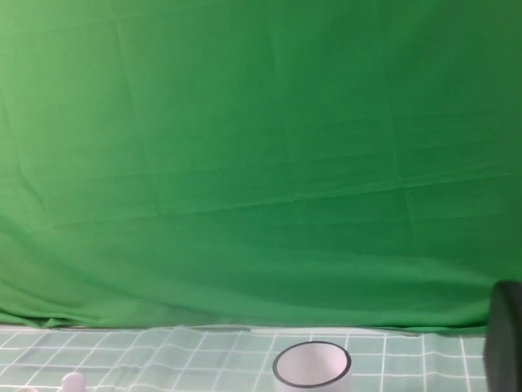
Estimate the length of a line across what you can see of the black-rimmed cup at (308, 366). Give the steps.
Physical size ≈ 7.7 cm
Endpoints: (272, 366), (351, 366)
Apparent size = 351 − 272 = 79 px
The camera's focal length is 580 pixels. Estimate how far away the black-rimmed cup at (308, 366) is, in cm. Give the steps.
Depth = focal length × physical size ÷ apparent size = 580 × 7.7 ÷ 79 = 56.5 cm
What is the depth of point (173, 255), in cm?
79.3
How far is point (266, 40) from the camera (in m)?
0.691
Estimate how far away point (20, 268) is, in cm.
83.7
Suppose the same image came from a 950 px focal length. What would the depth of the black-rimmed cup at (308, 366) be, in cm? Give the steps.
Depth = focal length × physical size ÷ apparent size = 950 × 7.7 ÷ 79 = 92.6 cm
